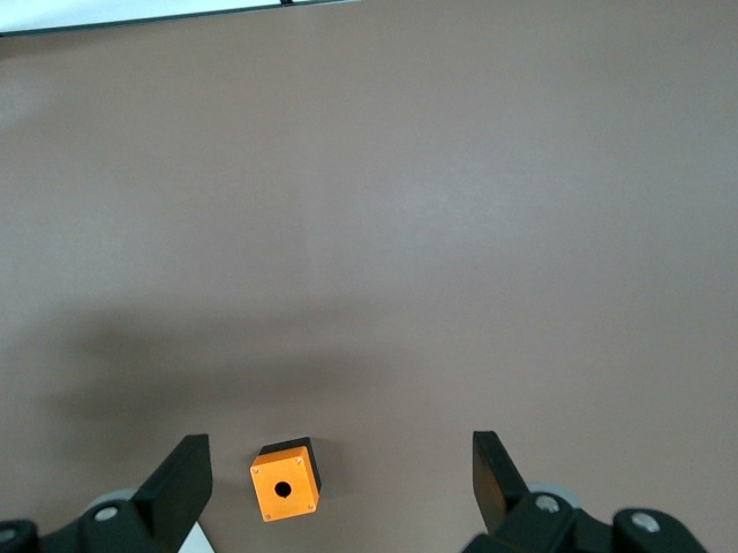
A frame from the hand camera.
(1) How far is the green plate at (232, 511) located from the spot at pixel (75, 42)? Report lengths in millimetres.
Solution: I can't spot any green plate.
(2) Can you tell how far the orange box is from the camera? Report lengths in millimetres.
Solution: 595 mm
